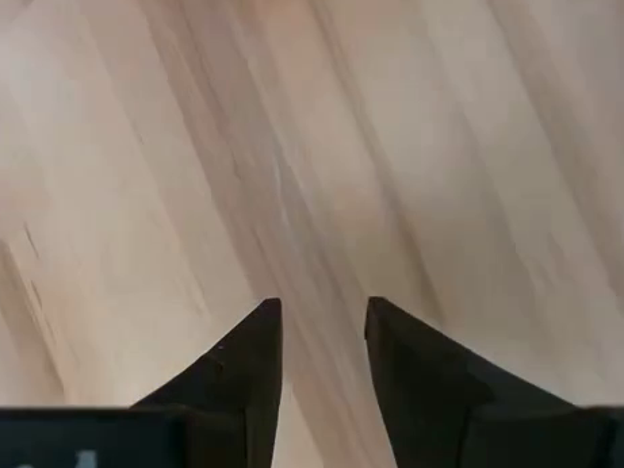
* **depth to the spot at pixel (x=232, y=295):** 13.6 cm
* **the spot at pixel (x=297, y=131) ↔ the spot at pixel (x=232, y=295) distance:** 5.4 cm
* **farthest of the spot at pixel (x=593, y=338) and the spot at pixel (x=91, y=306):** the spot at pixel (x=91, y=306)
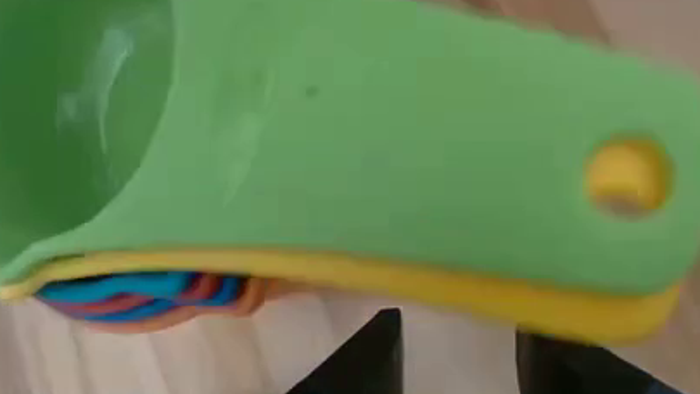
* **depth to the spot at pixel (x=697, y=75):** 11.4 cm
* **the spot at pixel (x=612, y=320) ↔ the spot at pixel (x=458, y=113) distance:** 2.9 cm
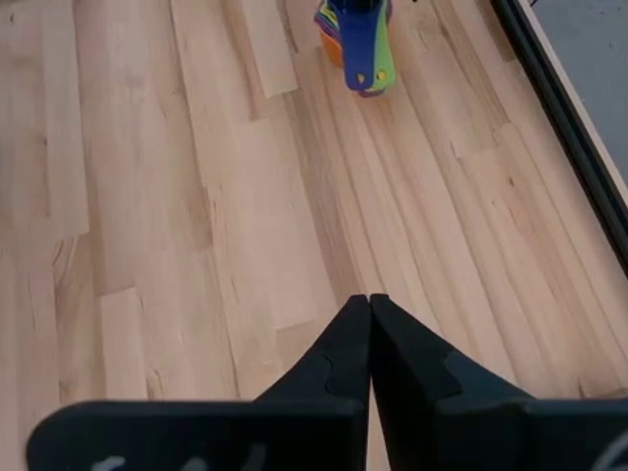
* **depth to the spot at pixel (x=586, y=268):** 39.8 cm
* **the spot at pixel (x=586, y=268) ↔ the spot at pixel (x=505, y=41) distance:** 27.6 cm
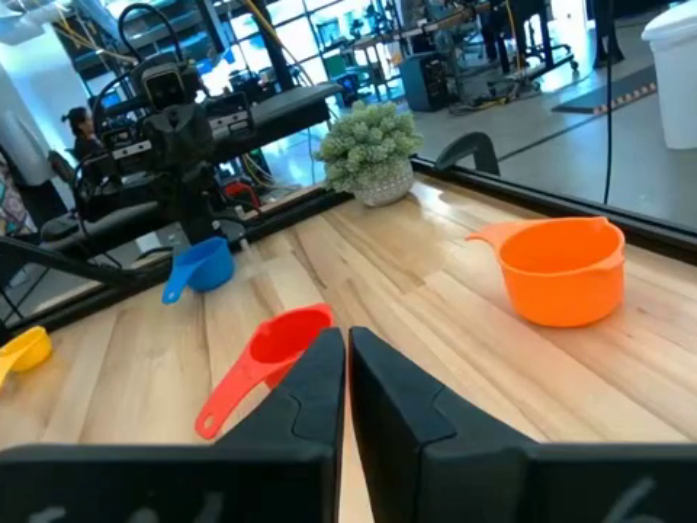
* **depth to the spot at pixel (x=501, y=488):** 4.2 cm
* **the spot at pixel (x=50, y=419) ↔ the spot at pixel (x=684, y=266) distance:** 60.9 cm
